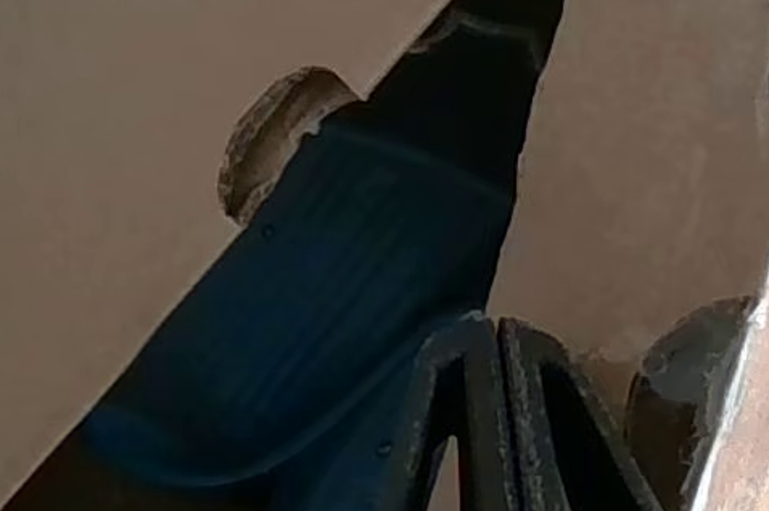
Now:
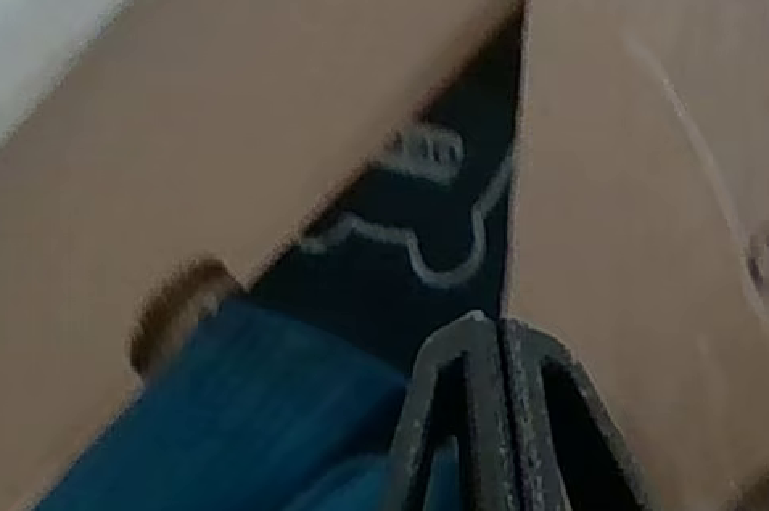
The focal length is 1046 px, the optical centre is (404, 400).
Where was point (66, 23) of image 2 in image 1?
out of view
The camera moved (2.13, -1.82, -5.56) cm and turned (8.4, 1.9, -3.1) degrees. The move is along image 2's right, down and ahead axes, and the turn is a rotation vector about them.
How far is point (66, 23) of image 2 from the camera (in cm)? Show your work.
In image 1: out of view, so can't triangulate
Depth: about 26.8 cm
